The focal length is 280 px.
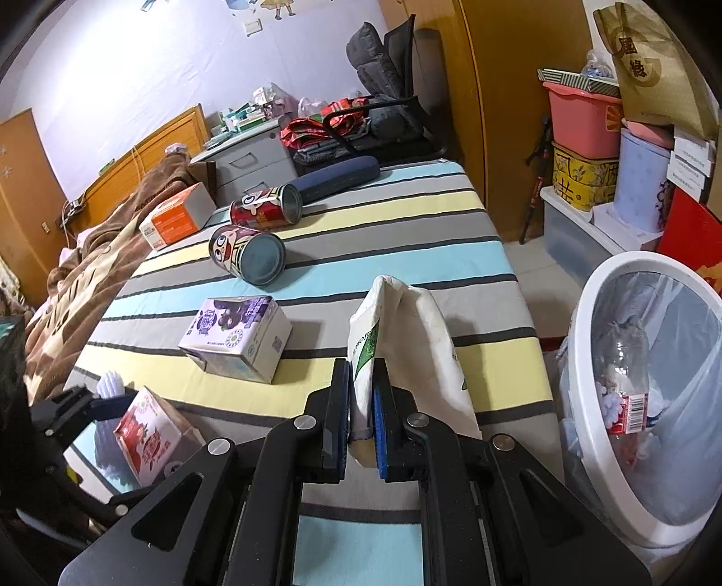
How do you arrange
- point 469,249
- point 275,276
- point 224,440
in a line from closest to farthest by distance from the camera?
point 224,440, point 469,249, point 275,276

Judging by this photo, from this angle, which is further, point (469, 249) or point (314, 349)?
point (469, 249)

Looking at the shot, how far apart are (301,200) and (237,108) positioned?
4.187 feet

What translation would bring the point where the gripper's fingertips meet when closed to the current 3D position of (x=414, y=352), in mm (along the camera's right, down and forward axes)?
(29, -10, 5)

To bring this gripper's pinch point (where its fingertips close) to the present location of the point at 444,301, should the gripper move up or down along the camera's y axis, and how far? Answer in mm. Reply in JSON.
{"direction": "up", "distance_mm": 35}

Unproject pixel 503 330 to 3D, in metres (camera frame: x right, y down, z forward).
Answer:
(0.094, 0.020, 0.157)

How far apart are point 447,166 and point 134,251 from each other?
2.774ft

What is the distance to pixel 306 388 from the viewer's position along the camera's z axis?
167 mm

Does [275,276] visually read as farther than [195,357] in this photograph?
Yes

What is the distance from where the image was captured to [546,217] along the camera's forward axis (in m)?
0.753

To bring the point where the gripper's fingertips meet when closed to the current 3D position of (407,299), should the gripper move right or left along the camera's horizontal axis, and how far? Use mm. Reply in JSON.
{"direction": "right", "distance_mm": 27}

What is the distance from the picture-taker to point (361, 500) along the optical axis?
0.367ft

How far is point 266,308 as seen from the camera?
0.177m

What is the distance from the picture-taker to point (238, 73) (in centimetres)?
97.4

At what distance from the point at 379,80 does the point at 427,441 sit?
0.920 metres

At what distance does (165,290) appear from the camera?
0.311m

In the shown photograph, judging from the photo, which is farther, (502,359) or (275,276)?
(275,276)

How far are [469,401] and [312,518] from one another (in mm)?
99

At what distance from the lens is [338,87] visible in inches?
43.55

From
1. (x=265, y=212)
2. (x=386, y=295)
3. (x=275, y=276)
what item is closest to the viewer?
(x=386, y=295)

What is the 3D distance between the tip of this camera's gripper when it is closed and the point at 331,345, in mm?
60

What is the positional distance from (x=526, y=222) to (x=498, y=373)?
933mm

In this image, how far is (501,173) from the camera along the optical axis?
0.724 meters

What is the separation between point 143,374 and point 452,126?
1.015 m

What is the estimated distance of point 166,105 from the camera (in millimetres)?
989

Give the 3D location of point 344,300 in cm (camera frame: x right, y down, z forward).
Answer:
(-0.7, 0.1, 21.3)

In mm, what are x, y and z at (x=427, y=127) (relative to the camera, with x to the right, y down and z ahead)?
(232, -545, 737)
